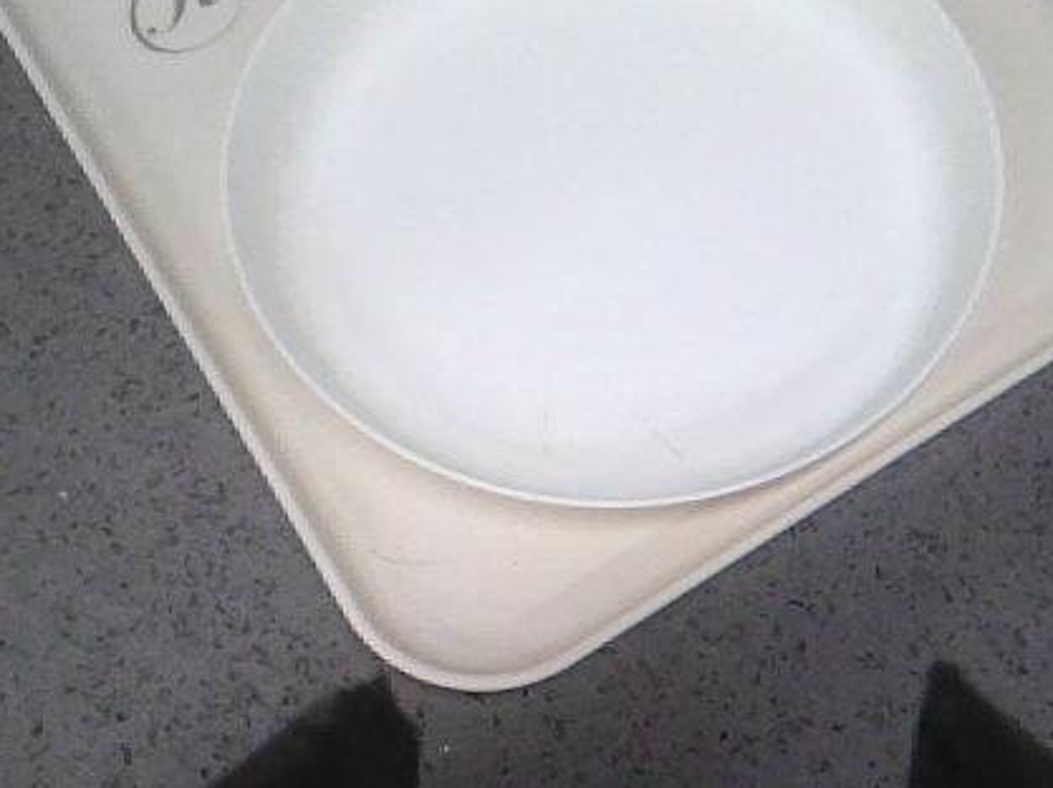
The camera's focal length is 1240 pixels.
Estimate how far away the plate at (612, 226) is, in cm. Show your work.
Physical size: about 18.2 cm
Opposite edges: (228, 227), (996, 227)
Size in pixels = 996 - 228 = 768 px
Distance = focal length * physical size / size in pixels = 1240 * 18.2 / 768 = 29.4 cm
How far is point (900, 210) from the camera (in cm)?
31.2
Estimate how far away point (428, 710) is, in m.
0.27
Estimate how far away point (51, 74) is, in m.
0.32
